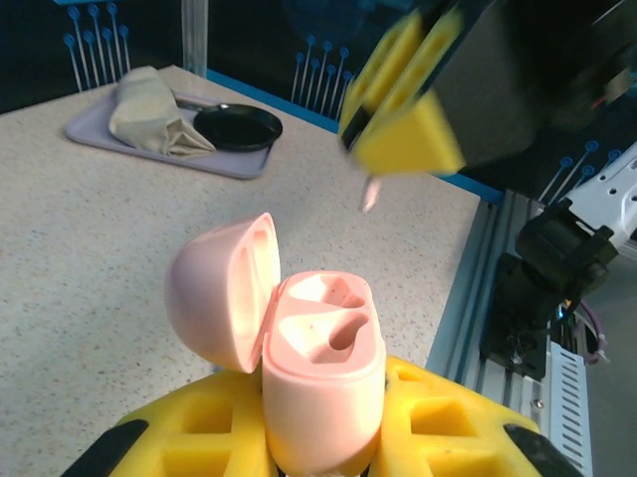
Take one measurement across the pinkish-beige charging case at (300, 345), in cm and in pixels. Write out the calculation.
True span ≈ 4.5 cm
Edges: (212, 230), (376, 444)
Span in pixels = √((376 - 212)² + (444 - 230)²) = 270 px
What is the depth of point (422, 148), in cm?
14.8
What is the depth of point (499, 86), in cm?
14.1
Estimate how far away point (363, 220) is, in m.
0.571
